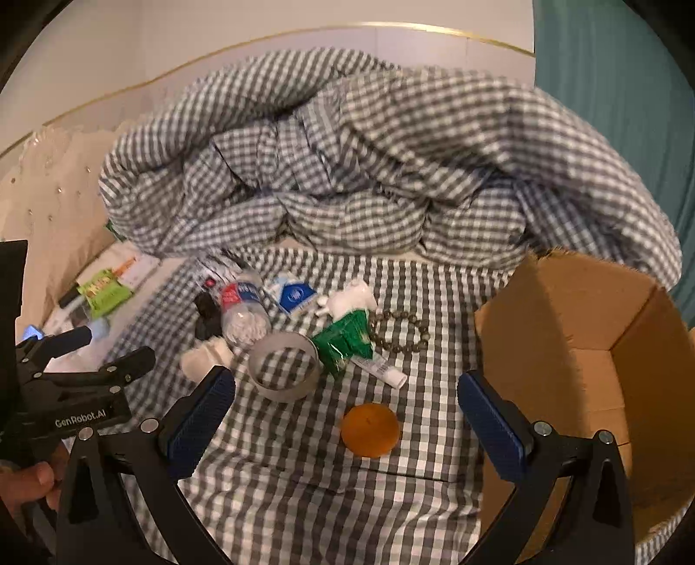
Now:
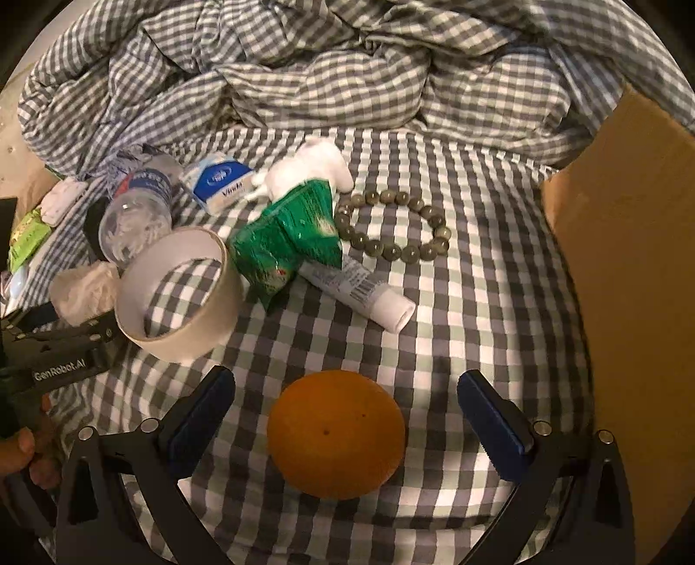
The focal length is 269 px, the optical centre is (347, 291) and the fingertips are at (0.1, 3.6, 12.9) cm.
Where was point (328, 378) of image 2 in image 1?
[368, 405]
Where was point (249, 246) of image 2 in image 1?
[326, 346]
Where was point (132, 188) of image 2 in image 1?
[245, 300]
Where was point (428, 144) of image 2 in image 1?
[424, 269]
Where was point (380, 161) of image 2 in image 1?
[393, 286]
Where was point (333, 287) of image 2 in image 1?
[368, 367]
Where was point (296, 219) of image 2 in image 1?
[352, 335]
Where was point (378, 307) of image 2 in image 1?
[389, 377]
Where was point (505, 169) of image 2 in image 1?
[475, 283]
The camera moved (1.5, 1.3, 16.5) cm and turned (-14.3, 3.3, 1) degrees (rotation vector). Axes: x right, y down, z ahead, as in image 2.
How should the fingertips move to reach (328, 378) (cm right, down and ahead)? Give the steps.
In image 1: (368, 405)
Lens distortion: too large to triangulate
Depth ≈ 10.1 cm
Right of the camera = (x - centre x) * depth / focal length = (328 - 347) * 10.1 / 269 = -0.7 cm
Down from the camera = (y - centre y) * depth / focal length = (378 - 291) * 10.1 / 269 = 3.3 cm
Offset = (right, down, depth) - fingertips = (-0.7, 3.3, 10.1) - (0.1, 3.6, 12.9) = (-0.8, -0.3, -2.8) cm
Between the fingers? maybe
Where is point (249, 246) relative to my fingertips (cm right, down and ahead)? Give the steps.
In image 1: (326, 346)
Lens distortion: too large to triangulate
Depth ≈ 14.2 cm
Right of the camera ≈ -5.5 cm
Down from the camera ≈ -2.5 cm
Offset = (right, down, depth) - fingertips = (-5.5, -2.5, 14.2) - (0.1, 3.6, 12.9) = (-5.6, -6.1, 1.3) cm
Between the fingers? no
